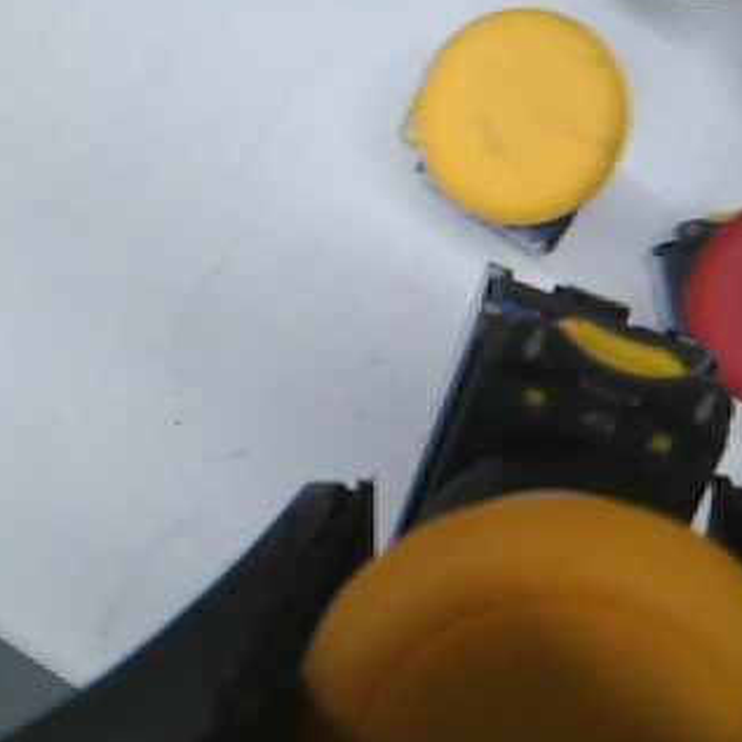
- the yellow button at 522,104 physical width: 0.038 m.
